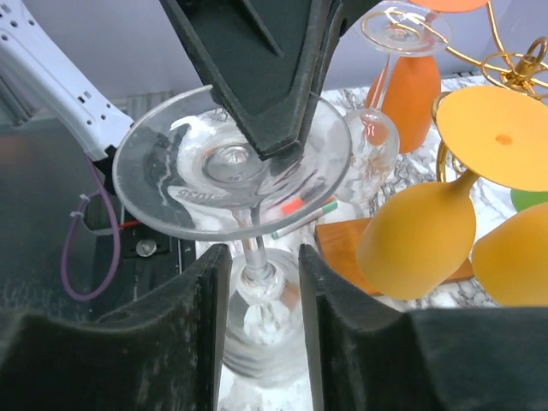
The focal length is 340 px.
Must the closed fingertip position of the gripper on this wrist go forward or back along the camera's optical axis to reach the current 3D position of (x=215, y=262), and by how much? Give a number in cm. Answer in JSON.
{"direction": "back", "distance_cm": 3.2}

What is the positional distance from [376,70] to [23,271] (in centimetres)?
79.0

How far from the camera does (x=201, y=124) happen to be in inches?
4.84

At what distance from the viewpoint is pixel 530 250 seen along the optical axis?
0.836 feet

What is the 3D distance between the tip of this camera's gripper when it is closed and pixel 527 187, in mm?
128

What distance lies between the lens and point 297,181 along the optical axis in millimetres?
97

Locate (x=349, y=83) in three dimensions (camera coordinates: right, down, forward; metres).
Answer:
(0.174, -0.296, 0.796)

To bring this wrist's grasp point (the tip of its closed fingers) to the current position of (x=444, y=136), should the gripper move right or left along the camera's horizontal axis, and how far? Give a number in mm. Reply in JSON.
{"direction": "right", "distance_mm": 93}

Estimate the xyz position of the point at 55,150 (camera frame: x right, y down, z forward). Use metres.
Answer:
(-0.417, -0.109, 0.625)

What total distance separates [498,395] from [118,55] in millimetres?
758

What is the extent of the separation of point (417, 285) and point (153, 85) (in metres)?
0.662

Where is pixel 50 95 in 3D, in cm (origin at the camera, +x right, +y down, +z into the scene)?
(-26.4, -13.2, 38.8)

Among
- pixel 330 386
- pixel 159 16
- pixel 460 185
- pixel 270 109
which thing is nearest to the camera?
pixel 330 386

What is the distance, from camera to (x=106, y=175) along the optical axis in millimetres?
456

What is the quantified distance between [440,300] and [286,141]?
0.470 meters

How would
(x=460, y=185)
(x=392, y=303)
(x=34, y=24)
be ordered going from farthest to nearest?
(x=392, y=303), (x=34, y=24), (x=460, y=185)

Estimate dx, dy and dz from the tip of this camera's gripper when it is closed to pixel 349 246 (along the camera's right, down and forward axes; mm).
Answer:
(115, 37, 352)

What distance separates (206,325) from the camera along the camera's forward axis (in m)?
0.097

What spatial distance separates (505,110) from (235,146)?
16.3 cm

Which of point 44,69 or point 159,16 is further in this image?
point 159,16

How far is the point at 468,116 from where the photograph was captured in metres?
0.182

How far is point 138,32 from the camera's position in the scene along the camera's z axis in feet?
2.011

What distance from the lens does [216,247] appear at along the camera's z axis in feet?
0.461

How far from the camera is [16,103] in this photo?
0.644 meters

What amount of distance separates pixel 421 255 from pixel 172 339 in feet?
0.699

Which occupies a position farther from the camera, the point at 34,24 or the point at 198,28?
the point at 34,24

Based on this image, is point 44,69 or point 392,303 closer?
point 44,69
